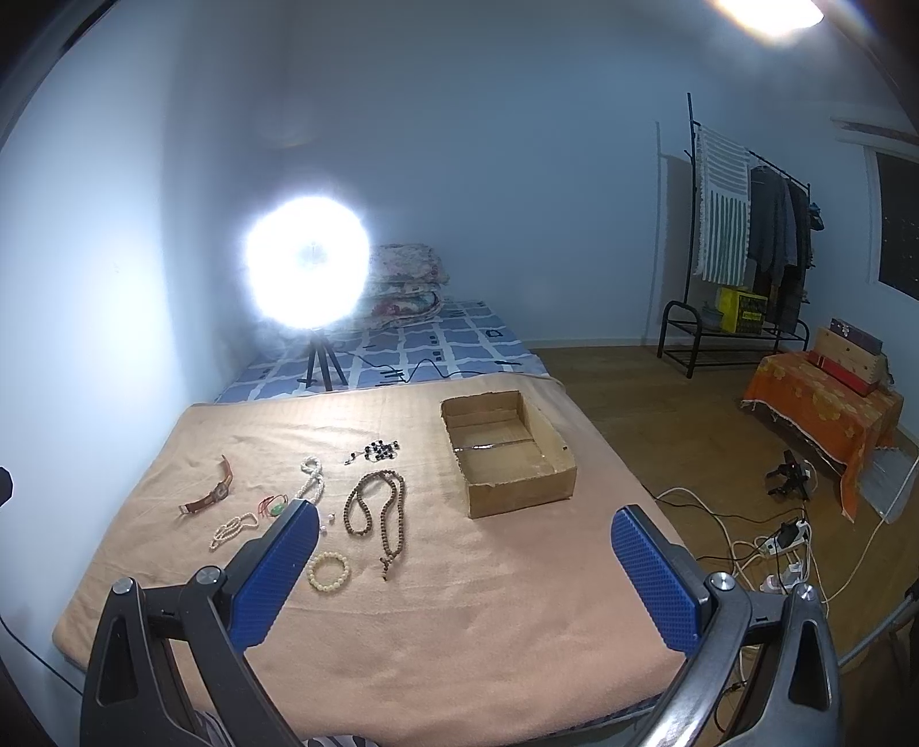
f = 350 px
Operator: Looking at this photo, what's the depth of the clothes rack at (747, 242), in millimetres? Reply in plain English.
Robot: From the viewpoint of this photo, the clothes rack at (747, 242) is 1490 mm away.
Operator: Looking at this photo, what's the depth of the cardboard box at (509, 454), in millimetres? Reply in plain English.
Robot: From the viewpoint of this photo, the cardboard box at (509, 454) is 611 mm away.
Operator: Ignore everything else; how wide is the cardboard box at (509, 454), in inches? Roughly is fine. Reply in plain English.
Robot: To fit around the cardboard box at (509, 454), the fingers should spread 7 in.
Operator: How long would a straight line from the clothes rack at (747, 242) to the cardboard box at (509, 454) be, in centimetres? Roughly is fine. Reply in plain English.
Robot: The actual distance between the clothes rack at (747, 242) and the cardboard box at (509, 454) is close to 218 cm.
